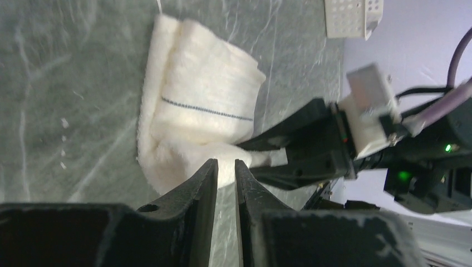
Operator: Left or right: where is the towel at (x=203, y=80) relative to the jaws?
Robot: left
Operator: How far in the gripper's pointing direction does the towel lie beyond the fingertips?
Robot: 112 mm
